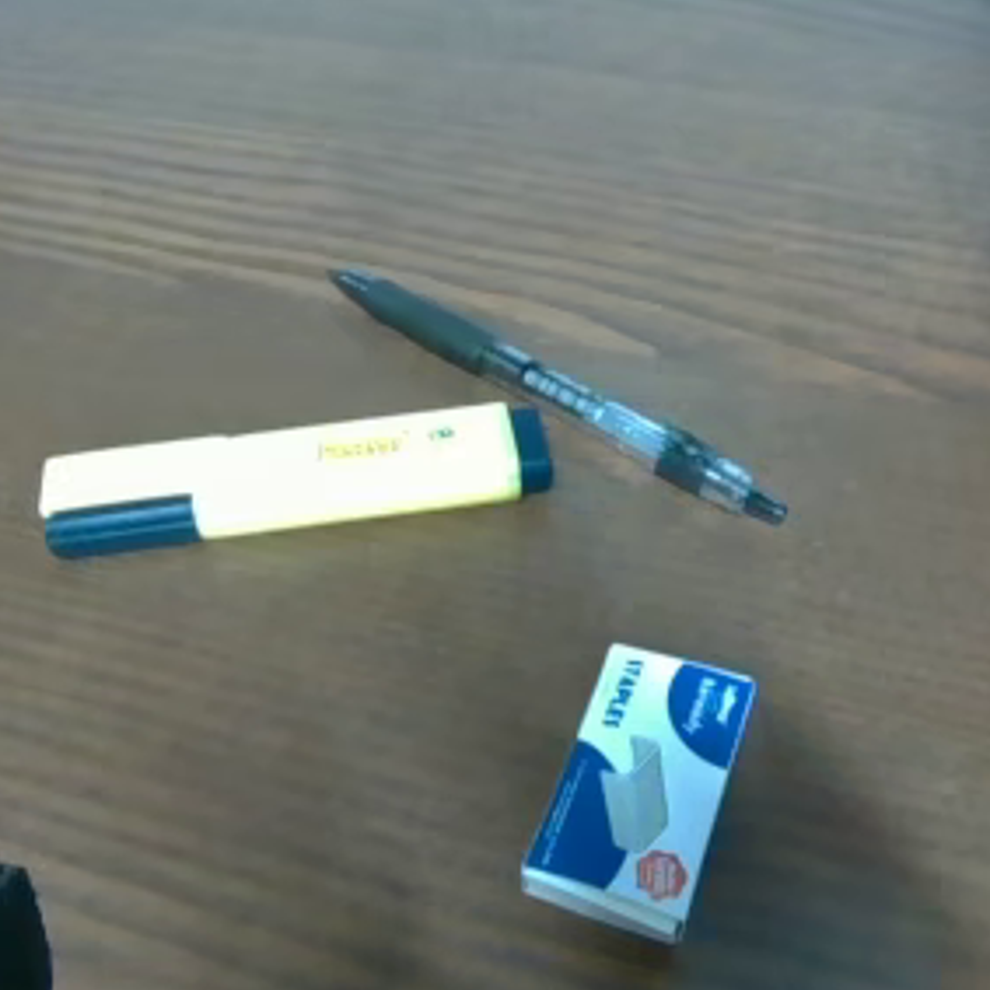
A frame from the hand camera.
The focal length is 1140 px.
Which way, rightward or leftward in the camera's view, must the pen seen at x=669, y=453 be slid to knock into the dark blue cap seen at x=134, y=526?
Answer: Leftward.
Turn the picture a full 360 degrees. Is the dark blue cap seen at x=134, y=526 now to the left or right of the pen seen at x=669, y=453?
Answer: Left.
